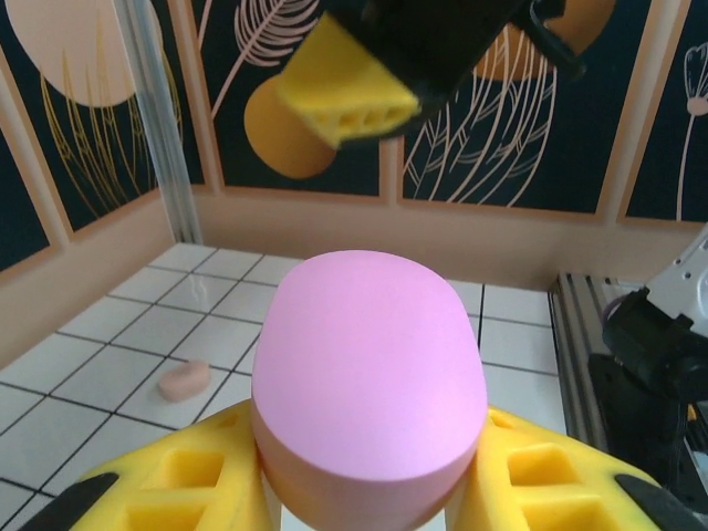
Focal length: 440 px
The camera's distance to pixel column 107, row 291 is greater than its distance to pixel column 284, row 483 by 685mm.
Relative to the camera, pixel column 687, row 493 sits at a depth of 398mm.
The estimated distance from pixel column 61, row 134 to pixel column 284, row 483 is 743mm.
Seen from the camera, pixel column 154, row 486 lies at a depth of 62mm.
